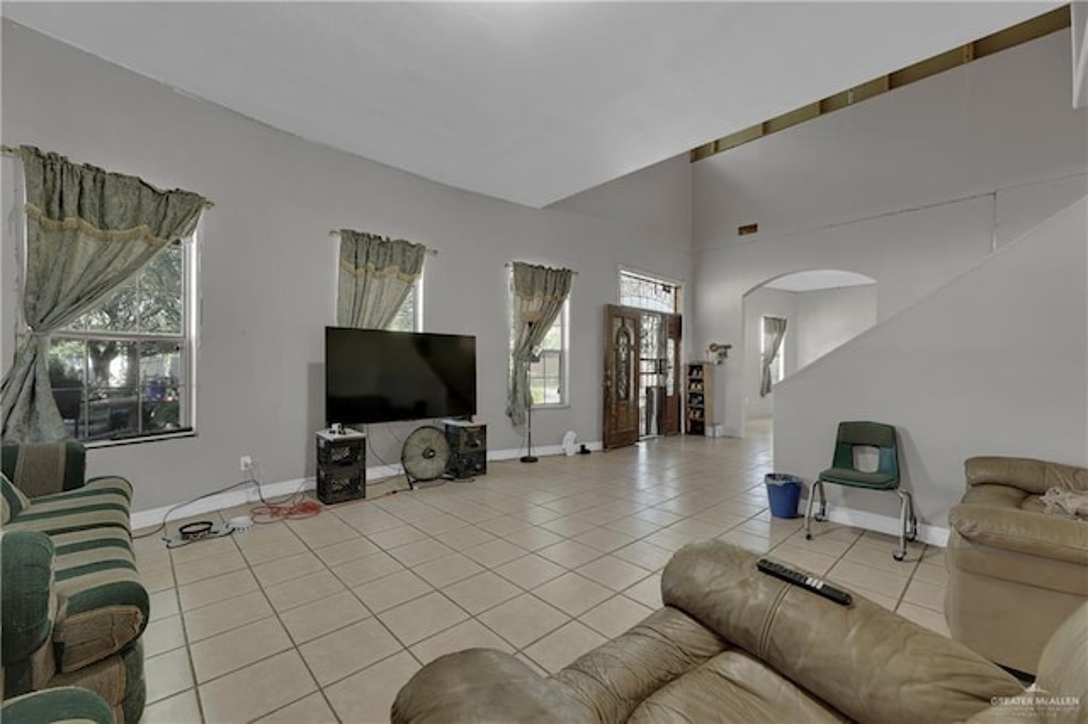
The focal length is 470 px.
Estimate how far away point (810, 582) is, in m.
1.28
